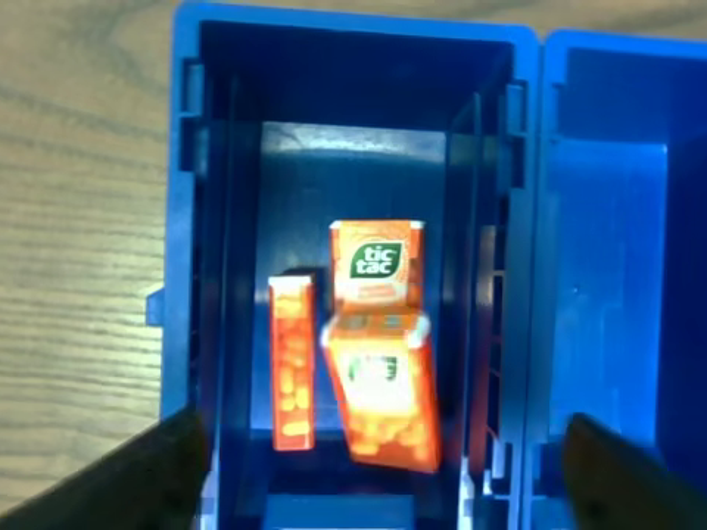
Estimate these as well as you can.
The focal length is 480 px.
(1) Find the distance between the orange mint boxes near (383,420) and the camera. Use a full sentence.
Solution: In this image, the depth of the orange mint boxes near (383,420) is roughly 17.7 centimetres.
(2) The point at (631,485) vs the blue tray near (354,30), which is nearer the lens? Use a full sentence.
Solution: Comparing the point at (631,485) and the blue tray near (354,30), the smaller distance from the camera belongs to the point at (631,485).
(3) The blue tray near (354,30) and the orange mint boxes near (383,420): distance? Use a full sentence.
Solution: The distance of the blue tray near (354,30) from the orange mint boxes near (383,420) is about 13.1 centimetres.
(4) How much distance separates the camera from the point at (486,170)? Use a full sentence.
Solution: The estimated depth of the point at (486,170) from the camera is 15.0 centimetres.
(5) So how far is the point at (30,74) from the point at (442,398)? Use a full sentence.
Solution: Measured point to point, the point at (30,74) and the point at (442,398) are 22.3 centimetres apart.
